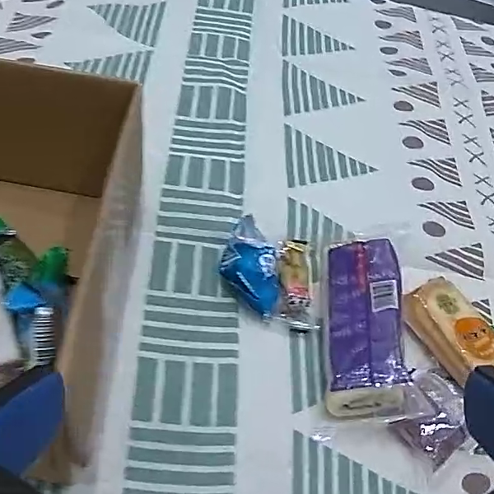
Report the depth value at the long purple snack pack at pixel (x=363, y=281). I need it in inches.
14.3 in from the camera.
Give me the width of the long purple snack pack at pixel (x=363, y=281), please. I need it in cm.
I'd say 4.5 cm.
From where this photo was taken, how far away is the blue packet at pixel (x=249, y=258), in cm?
36.2 cm or so.
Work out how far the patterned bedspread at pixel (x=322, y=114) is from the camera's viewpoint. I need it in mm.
I'd estimate 507 mm.
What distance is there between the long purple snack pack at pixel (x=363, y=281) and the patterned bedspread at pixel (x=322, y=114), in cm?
Just about 19.1 cm.
